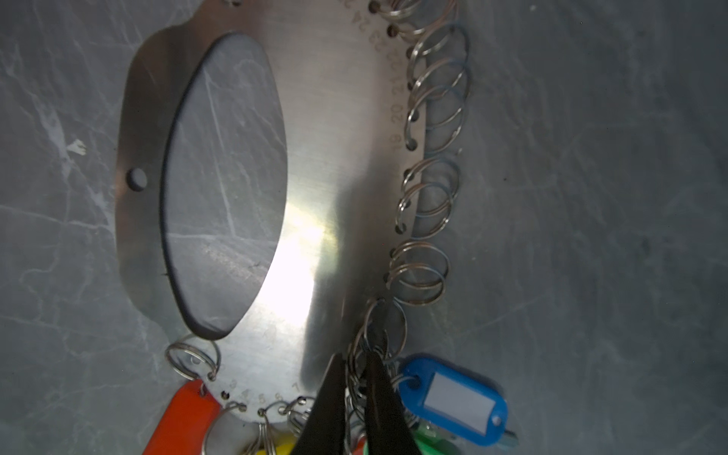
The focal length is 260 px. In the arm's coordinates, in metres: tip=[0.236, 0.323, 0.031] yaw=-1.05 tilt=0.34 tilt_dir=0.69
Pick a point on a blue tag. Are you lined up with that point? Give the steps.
Blue tag: at (453, 397)
Spot straight below the gripper: (354, 344)
Error right in the image ≈ 0.044 m
Error up in the image ≈ -0.025 m
Image right, in the arm's axes = (cos(yaw), sin(yaw)) = (cos(-1.05), sin(-1.05)) = (0.498, -0.867)
Image up, in the arm's axes = (-sin(yaw), cos(yaw)) = (0.867, 0.498)
Move = error right · image right + error up · image up = 0.044 · (0.498, -0.867) + (-0.025) · (0.867, 0.498) = (0.000, -0.051) m
Goal = tip + move = (0.236, 0.323) + (0.000, -0.051) = (0.236, 0.272) m
Distance to move = √(0.000² + (-0.051)²) = 0.051 m
Lined up (within 0.02 m)? 0.051 ≥ 0.02, so no
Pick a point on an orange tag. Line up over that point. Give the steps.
Orange tag: at (181, 417)
Spot straight below the gripper: (354, 344)
Error right in the image ≈ -0.072 m
Error up in the image ≈ -0.029 m
Image right, in the arm's axes = (cos(yaw), sin(yaw)) = (cos(-1.05), sin(-1.05)) = (0.498, -0.867)
Image up, in the arm's axes = (-sin(yaw), cos(yaw)) = (0.867, 0.498)
Move = error right · image right + error up · image up = -0.072 · (0.498, -0.867) + (-0.029) · (0.867, 0.498) = (-0.061, 0.048) m
Goal = tip + move = (0.236, 0.323) + (-0.061, 0.048) = (0.175, 0.371) m
Distance to move = √((-0.061)² + 0.048²) = 0.078 m
Lined up to begin with (within 0.02 m)? 0.078 ≥ 0.02, so no
